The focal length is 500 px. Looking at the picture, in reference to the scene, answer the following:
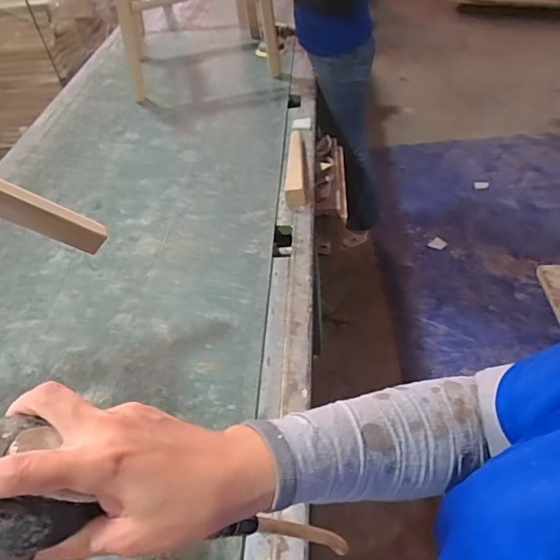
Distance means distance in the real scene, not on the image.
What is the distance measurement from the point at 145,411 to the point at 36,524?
7.5 cm

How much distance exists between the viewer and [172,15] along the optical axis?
2572mm

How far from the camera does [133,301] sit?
0.991 meters

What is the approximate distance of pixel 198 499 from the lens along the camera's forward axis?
0.243 m

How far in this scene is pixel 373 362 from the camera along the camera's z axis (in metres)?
1.718

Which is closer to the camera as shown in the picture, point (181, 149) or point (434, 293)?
point (181, 149)

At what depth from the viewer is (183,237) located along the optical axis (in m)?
1.131

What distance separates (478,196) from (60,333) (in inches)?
89.45

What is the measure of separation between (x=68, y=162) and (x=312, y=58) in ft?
3.132

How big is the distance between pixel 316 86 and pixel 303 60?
21.6 cm

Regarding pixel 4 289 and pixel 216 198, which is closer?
pixel 4 289

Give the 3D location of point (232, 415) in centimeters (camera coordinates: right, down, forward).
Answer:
(-7.5, 21.5, 77.2)

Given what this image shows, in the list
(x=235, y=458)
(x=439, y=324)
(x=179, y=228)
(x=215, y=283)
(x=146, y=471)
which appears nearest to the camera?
(x=146, y=471)

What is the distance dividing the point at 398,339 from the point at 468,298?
41.5 cm

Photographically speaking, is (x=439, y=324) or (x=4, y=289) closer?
(x=4, y=289)

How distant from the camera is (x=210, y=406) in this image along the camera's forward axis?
789 millimetres

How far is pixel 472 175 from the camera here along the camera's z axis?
9.009ft

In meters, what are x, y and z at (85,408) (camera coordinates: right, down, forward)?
(-0.104, 0.068, 0.257)

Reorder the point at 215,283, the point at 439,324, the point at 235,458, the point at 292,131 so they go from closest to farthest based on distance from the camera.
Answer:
1. the point at 235,458
2. the point at 215,283
3. the point at 292,131
4. the point at 439,324

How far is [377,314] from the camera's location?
75.52 inches

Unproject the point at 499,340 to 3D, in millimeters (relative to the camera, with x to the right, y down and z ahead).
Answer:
(781, 218, 1785)

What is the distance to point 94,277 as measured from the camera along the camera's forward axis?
1.060m

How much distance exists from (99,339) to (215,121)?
91.3cm
